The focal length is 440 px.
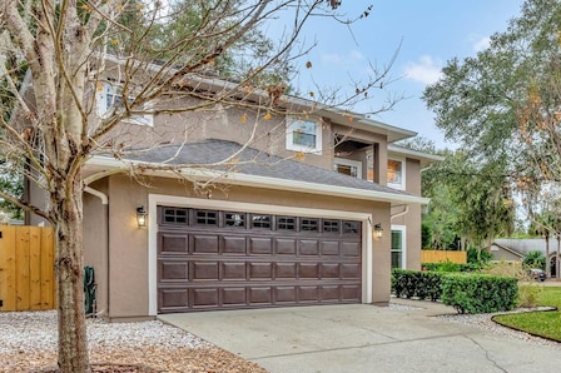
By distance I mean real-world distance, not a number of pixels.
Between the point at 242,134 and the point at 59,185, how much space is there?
25.9ft

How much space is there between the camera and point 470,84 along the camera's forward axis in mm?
18041

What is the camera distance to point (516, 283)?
31.9ft

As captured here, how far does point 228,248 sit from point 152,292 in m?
1.63

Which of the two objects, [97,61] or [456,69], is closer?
[97,61]

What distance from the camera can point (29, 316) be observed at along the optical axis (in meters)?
8.89

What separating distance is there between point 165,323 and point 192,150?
3633 mm

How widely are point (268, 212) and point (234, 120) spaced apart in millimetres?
3501

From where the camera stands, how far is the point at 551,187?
10088 millimetres

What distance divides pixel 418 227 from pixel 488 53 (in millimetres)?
7660

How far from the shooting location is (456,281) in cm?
927

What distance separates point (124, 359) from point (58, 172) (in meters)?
2.39

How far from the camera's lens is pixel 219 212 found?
8.82 meters

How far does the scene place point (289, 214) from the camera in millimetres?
9539

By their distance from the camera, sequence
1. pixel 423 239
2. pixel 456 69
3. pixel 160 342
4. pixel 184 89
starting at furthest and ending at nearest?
1. pixel 423 239
2. pixel 456 69
3. pixel 160 342
4. pixel 184 89

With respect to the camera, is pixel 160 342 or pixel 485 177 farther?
pixel 485 177

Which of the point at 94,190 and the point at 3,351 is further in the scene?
the point at 94,190

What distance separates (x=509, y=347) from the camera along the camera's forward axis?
6181mm

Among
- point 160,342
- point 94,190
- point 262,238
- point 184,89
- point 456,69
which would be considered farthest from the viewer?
point 456,69

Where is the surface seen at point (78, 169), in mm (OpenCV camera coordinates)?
(-1803, -141, 4128)

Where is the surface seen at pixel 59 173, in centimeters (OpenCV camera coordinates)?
(-197, -11, 413)

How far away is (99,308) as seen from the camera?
8121 mm

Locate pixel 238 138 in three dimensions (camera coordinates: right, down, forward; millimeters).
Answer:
(-1080, -1249, 11844)
